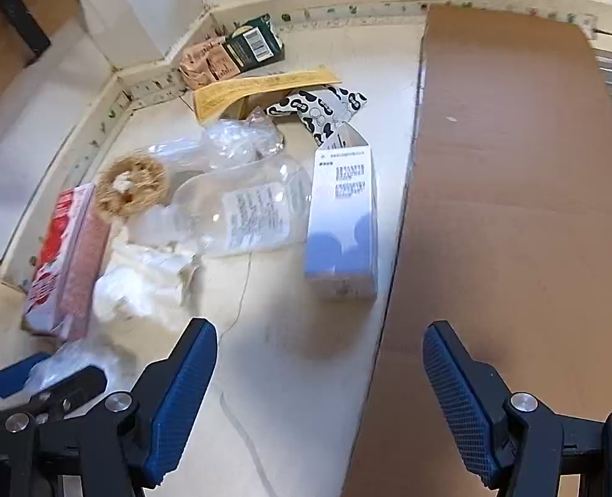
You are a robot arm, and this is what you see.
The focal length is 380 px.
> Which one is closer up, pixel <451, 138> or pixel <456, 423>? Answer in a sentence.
Pixel <456, 423> sits closer.
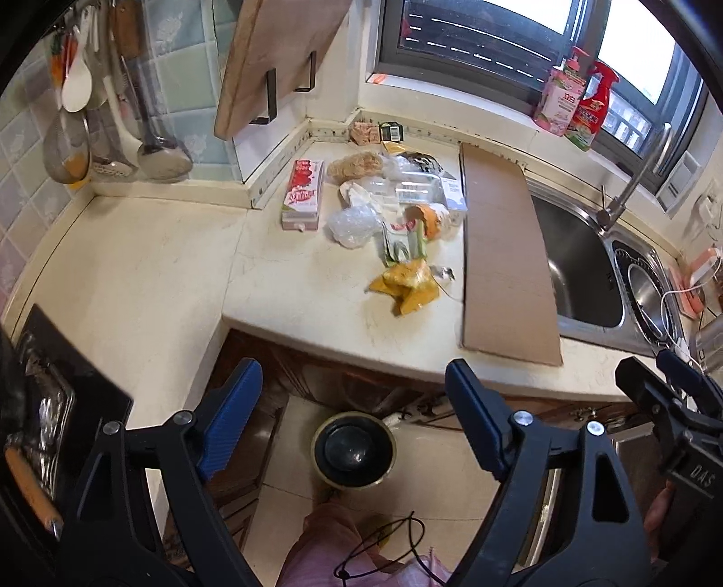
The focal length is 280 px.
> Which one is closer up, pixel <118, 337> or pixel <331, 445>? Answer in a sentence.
Pixel <118, 337> sits closer.
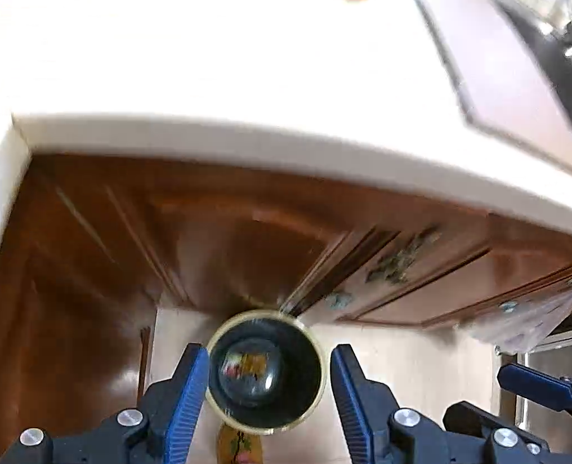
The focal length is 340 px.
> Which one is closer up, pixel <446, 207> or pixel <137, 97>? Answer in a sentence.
Pixel <137, 97> sits closer.
